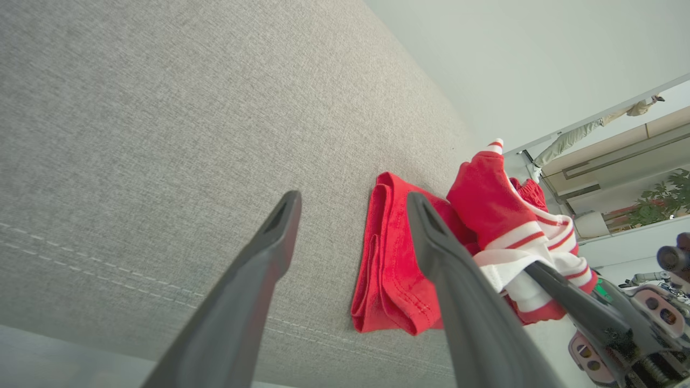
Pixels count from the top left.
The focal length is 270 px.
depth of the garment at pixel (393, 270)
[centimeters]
20.9 centimeters
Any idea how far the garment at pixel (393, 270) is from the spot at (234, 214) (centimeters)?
12.8 centimeters
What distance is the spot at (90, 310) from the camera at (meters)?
0.118 meters
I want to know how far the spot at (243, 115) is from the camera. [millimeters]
170 millimeters
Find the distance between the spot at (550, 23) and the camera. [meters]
0.605 meters
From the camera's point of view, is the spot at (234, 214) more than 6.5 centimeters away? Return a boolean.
true
